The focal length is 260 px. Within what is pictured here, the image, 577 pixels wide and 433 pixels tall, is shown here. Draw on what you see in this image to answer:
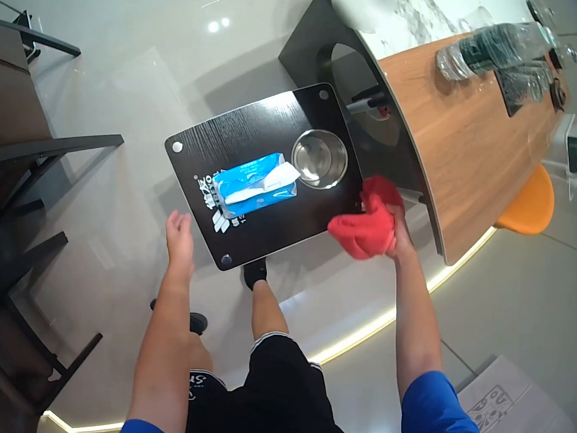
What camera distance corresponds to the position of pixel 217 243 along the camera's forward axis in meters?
0.56

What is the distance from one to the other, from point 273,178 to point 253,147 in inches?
4.18

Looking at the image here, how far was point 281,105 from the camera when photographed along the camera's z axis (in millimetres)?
530

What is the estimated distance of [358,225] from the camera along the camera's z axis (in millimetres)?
513

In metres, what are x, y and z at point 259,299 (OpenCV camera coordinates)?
(-0.099, 0.299, 0.900)

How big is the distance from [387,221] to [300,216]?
197 mm

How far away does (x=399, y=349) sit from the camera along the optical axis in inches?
14.86

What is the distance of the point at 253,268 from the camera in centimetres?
103.4

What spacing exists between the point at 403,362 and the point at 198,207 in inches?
19.70

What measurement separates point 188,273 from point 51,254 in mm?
1128

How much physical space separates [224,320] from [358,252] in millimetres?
894

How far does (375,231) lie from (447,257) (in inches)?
6.40

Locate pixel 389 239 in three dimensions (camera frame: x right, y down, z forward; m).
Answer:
(0.200, 0.044, 0.484)

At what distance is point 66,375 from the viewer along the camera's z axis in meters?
0.67

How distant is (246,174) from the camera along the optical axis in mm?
525

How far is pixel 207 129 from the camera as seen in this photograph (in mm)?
502

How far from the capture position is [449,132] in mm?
376

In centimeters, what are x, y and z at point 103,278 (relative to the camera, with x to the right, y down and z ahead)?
(-89.5, 30.3, 100.8)
